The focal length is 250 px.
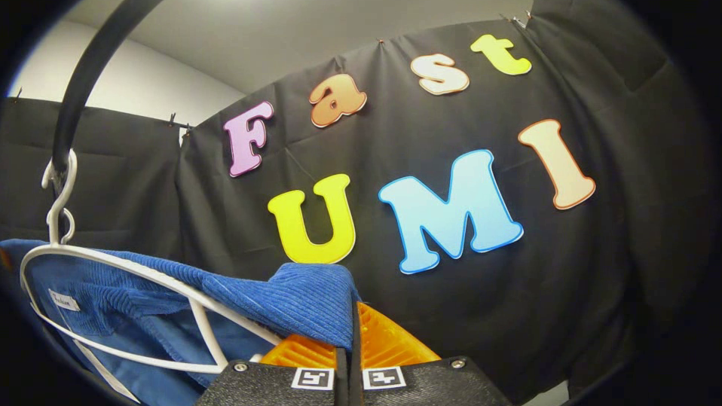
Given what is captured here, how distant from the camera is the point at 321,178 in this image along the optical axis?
0.766 metres

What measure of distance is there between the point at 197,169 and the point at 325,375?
1.209 metres

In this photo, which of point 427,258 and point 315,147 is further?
point 315,147

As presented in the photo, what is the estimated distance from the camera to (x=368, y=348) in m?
0.093

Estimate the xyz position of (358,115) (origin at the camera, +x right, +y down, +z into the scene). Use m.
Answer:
(-0.007, -0.335, 0.769)

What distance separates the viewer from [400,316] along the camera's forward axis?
57.3 centimetres

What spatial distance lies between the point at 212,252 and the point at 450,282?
0.840 metres

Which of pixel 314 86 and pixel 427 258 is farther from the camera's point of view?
pixel 314 86

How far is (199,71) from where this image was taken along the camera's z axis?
2094mm

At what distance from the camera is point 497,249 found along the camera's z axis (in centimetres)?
54.0

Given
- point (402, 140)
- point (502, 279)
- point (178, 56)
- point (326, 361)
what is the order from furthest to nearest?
point (178, 56) > point (402, 140) > point (502, 279) > point (326, 361)

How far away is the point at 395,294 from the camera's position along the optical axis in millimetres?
597

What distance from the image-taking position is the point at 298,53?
7.178 ft

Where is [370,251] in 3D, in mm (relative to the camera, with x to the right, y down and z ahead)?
(27, 151, 654)

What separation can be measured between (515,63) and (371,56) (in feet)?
1.840

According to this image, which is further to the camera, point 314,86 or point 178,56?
point 178,56

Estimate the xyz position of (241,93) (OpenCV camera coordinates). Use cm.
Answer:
(-166.0, -172.7, 275.6)

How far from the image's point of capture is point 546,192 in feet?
1.714

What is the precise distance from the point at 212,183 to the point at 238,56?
7.228 feet

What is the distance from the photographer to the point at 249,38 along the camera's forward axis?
1736 mm

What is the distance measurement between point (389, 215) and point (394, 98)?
43.6 cm

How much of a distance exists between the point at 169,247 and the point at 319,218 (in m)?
0.730

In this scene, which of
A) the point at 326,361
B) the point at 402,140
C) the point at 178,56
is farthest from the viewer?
the point at 178,56
